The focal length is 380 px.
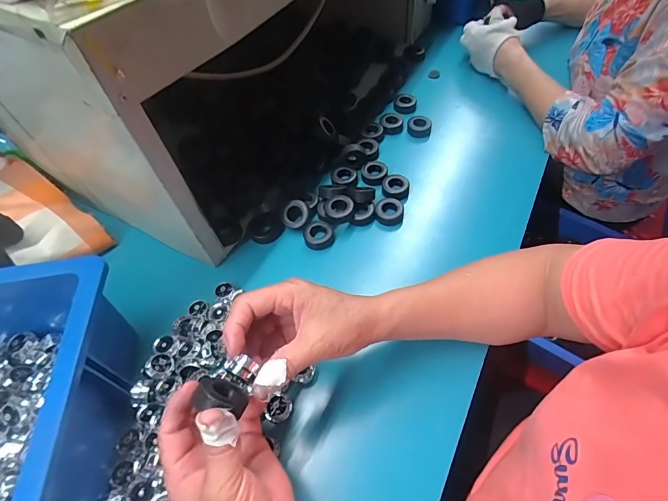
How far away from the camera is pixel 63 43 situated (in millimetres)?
274

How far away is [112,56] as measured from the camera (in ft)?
0.96

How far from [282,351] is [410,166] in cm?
37.0

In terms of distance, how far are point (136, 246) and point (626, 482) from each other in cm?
54.3

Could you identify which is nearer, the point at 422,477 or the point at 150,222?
the point at 422,477

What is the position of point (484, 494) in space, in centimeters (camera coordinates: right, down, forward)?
(14.7, 23.7, 36.0)

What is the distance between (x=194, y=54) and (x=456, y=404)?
404 millimetres

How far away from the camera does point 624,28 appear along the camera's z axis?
0.53 m

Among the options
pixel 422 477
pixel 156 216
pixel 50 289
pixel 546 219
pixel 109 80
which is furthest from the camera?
pixel 546 219

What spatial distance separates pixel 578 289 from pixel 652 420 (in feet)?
0.41

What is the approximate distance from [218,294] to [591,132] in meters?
0.53

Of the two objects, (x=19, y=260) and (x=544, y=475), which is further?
(x=19, y=260)

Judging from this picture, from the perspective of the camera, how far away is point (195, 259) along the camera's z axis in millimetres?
499

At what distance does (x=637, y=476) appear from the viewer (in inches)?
7.64

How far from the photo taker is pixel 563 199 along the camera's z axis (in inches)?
29.29

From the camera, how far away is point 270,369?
291 mm

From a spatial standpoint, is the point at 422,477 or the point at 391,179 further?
the point at 391,179

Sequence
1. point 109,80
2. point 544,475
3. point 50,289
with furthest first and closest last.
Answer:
point 50,289
point 109,80
point 544,475

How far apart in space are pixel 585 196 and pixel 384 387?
59.8 centimetres

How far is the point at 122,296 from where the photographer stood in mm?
472

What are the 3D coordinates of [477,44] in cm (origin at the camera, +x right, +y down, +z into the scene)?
(26.1, -37.4, 67.4)

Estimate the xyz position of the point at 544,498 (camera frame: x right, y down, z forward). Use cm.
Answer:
(14.7, 17.3, 25.4)

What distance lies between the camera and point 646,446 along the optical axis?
197mm
